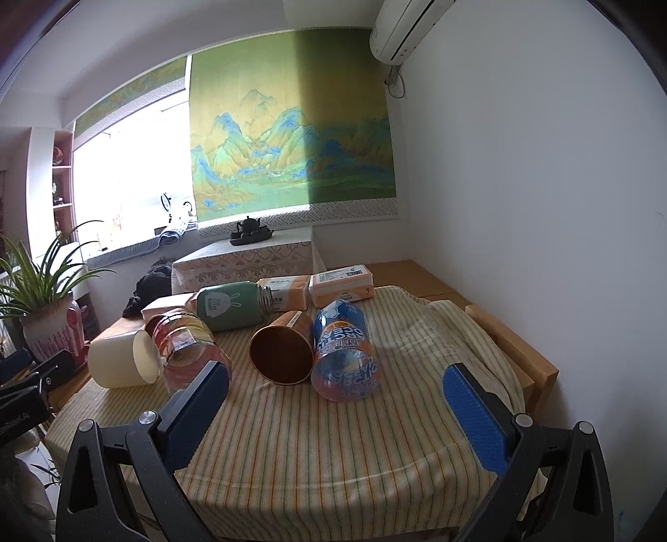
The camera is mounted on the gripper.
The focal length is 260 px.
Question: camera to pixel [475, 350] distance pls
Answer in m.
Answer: The depth is 0.320 m.

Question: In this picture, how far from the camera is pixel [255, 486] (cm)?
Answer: About 15.2 cm.

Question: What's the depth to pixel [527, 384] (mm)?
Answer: It's about 238 mm away.

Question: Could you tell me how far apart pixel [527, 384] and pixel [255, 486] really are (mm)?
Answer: My estimate is 316 mm.

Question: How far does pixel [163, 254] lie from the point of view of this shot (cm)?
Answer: Roughly 171.9 cm.

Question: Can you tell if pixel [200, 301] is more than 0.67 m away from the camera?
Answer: No

